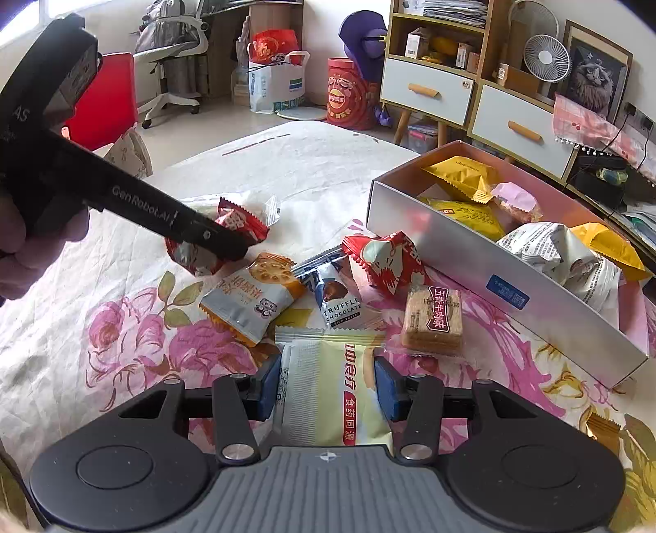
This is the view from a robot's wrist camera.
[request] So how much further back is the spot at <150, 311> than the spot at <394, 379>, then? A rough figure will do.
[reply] 9 cm behind.
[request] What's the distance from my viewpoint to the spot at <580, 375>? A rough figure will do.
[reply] I'd say 16 cm.
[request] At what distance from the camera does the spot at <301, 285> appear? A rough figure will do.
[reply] It's 20 cm away.
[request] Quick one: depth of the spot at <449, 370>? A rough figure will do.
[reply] The spot at <449, 370> sits about 16 cm away.
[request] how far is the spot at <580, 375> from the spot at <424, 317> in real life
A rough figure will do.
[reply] About 14 cm, straight-line.
